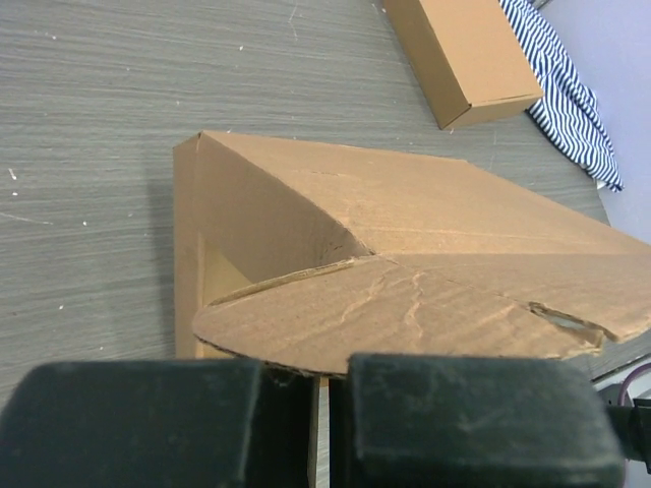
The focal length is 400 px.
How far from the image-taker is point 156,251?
1.181ft

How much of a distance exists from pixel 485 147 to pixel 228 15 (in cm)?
40.8

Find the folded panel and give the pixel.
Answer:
(305, 193)

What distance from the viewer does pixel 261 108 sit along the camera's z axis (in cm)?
45.2

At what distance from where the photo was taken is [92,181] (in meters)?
0.353

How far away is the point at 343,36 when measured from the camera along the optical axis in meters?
0.542

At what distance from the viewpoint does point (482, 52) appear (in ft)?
1.870

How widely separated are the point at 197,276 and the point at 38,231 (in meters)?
0.185

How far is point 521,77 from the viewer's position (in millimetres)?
597

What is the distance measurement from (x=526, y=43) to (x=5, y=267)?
0.831 metres

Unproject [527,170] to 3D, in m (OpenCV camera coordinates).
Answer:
(0.328, -0.123, 0.643)

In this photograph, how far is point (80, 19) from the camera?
15.26 inches

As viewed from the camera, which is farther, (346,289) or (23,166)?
(23,166)

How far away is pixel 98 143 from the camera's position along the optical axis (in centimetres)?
36.3

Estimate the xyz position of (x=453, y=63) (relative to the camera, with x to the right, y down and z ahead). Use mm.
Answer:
(171, -245, 532)

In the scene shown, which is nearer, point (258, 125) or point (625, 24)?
point (258, 125)

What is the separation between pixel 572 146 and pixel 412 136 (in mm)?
351

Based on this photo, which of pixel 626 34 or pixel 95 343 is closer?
pixel 95 343
